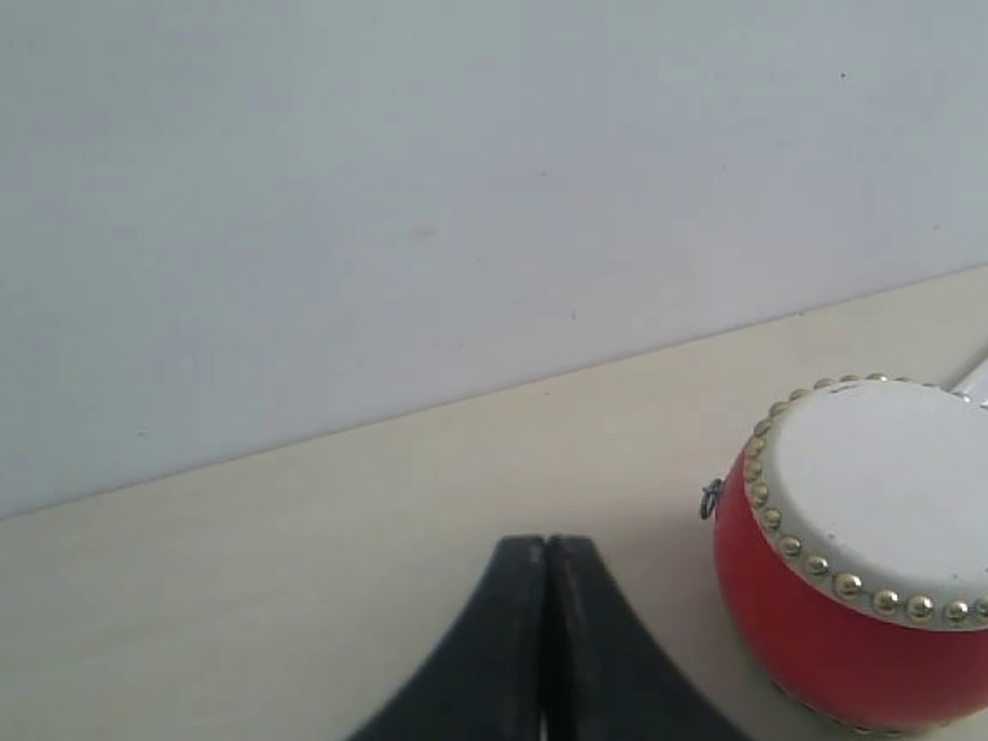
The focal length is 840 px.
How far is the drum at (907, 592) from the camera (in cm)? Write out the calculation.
Actual size ≈ 14.3 cm
Opposite edges: (854, 378), (941, 724)
Size in the image = √((941 - 854)² + (724 - 378)²) = 357 px
Distance = focal length × actual size / size in the image = 840 × 14.3 / 357 = 33.6 cm
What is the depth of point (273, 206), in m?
0.408
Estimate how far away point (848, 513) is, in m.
0.326
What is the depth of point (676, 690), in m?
0.079
